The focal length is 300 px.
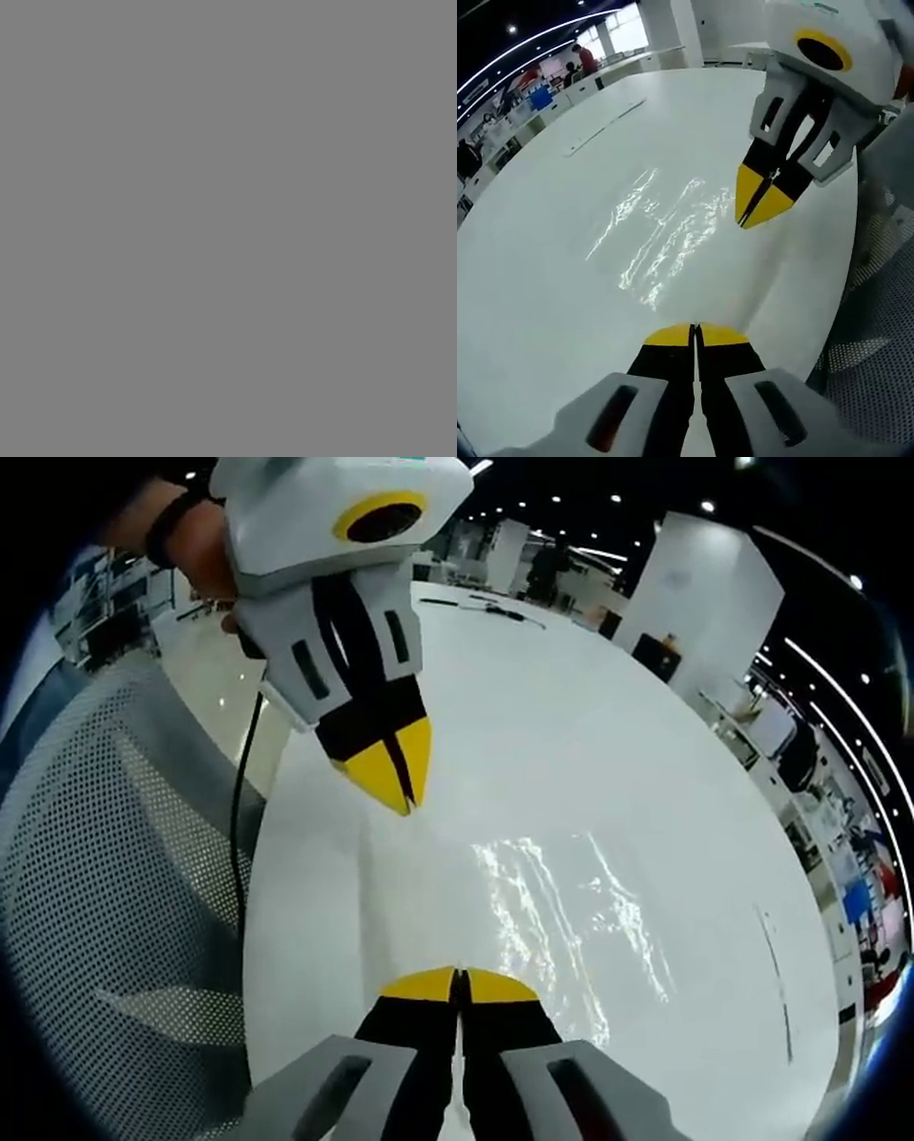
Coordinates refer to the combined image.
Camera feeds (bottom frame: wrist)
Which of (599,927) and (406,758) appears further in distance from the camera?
(599,927)

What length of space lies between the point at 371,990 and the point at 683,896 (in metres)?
0.31

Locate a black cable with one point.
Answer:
[236,814]

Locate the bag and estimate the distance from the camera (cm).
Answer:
(572, 914), 21.2 cm

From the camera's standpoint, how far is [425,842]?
223 mm

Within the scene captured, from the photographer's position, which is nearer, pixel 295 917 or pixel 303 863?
pixel 295 917

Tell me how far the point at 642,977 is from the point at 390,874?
214 millimetres

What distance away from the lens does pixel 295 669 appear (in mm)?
99

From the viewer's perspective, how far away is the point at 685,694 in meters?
1.54

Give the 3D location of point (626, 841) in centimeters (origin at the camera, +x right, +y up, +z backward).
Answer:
(17.6, -2.4, -28.1)

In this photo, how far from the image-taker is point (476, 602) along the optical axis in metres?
0.94

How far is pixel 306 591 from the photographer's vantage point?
87 mm

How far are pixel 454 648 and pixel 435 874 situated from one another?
0.47m

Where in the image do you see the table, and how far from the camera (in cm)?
[572,713], 44.1 cm

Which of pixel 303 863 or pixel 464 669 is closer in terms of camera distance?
pixel 303 863

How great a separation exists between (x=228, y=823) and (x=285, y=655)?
15.1 centimetres

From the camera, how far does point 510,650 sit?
59.4cm

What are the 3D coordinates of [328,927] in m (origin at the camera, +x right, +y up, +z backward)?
(-0.079, -0.067, -0.166)

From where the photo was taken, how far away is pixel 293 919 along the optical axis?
0.16 m

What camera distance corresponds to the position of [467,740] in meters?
0.32
